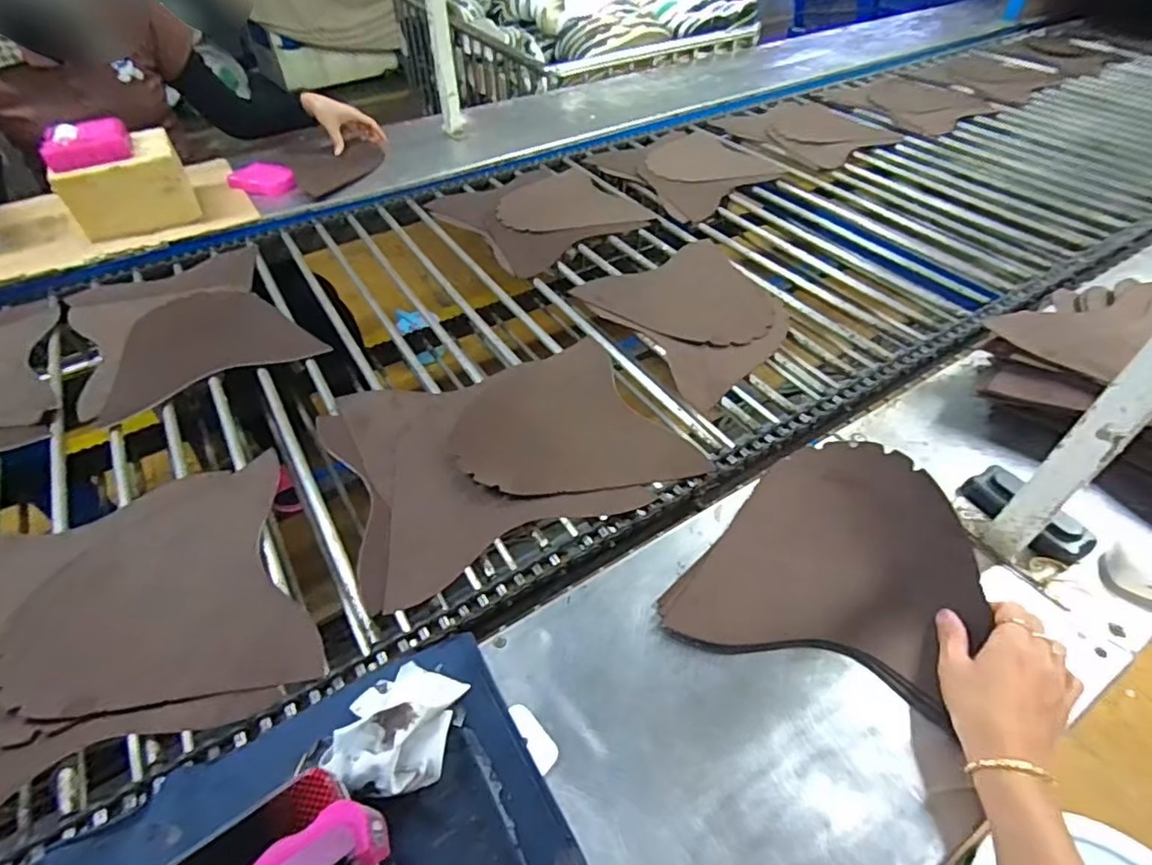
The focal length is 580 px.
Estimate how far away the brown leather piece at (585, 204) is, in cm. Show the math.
Opposite edges: (497, 218), (652, 211)
Physical size ≈ 28.7 cm
Size in the image = √((652 - 497)² + (218 - 211)²) = 155 px
Depth = focal length × physical size / size in the image = 580 × 28.7 / 155 = 107.4 cm
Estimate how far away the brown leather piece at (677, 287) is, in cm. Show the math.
Opposite edges: (579, 285), (764, 336)
Physical size ≈ 27.8 cm
Size in the image = √((764 - 579)² + (336 - 285)²) = 192 px
Depth = focal length × physical size / size in the image = 580 × 27.8 / 192 = 84.0 cm
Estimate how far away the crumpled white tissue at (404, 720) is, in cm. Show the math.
Opposite edges: (415, 662), (361, 795)
Physical size ≈ 10.3 cm
Size in the image = √((415 - 361)² + (795 - 662)²) = 144 px
Depth = focal length × physical size / size in the image = 580 × 10.3 / 144 = 41.5 cm
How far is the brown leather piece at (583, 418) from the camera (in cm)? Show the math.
Opposite edges: (458, 465), (687, 439)
Physical size ≈ 26.7 cm
Size in the image = √((687 - 458)² + (465 - 439)²) = 230 px
Depth = focal length × physical size / size in the image = 580 × 26.7 / 230 = 67.3 cm
